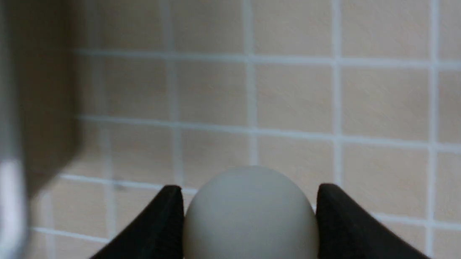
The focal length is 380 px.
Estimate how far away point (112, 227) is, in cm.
25.5
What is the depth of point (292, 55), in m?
0.214
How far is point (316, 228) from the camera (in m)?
0.104
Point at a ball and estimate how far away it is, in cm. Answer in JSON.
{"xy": [250, 221], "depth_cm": 9.5}
